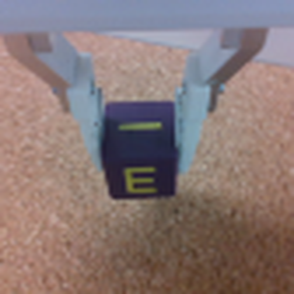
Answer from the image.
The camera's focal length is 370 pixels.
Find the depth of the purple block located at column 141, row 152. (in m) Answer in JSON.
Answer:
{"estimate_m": 0.173}
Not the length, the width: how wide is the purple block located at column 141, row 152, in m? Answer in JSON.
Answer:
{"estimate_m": 0.033}
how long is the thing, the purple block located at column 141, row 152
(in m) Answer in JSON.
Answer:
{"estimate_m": 0.052}
